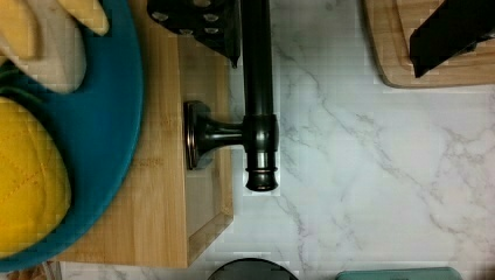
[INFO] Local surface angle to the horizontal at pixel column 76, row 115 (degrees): 3°
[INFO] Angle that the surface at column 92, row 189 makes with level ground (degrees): 23°
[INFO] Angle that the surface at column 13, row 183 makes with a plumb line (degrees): 46°
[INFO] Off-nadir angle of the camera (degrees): 12°
